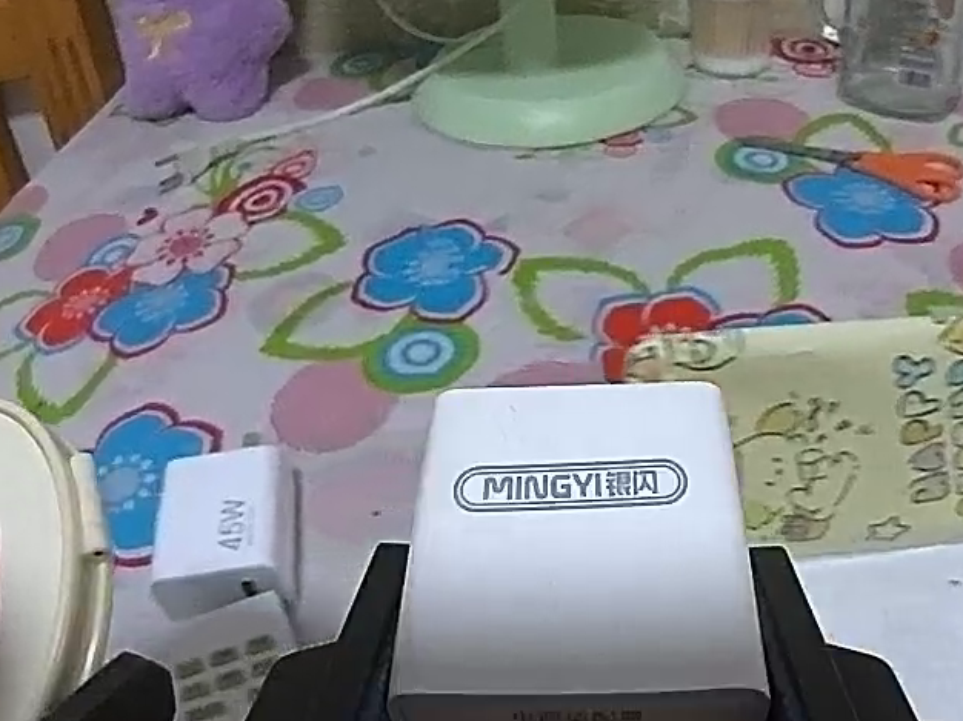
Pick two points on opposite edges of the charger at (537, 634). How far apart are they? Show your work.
True size ~ 3.8 cm
Edges: (397, 637), (760, 630)
Size in the image = sqrt((760 - 397)**2 + (637 - 630)**2) = 363 px
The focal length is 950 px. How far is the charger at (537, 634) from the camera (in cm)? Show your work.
Distance = focal length * true size / size in the image = 950 * 3.8 / 363 = 9.9 cm
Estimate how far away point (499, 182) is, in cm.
50.7
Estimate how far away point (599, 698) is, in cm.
9.0
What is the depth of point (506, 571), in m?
0.10
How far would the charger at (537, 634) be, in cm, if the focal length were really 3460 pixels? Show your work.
Distance = focal length * true size / size in the image = 3460 * 3.8 / 363 = 36.2 cm
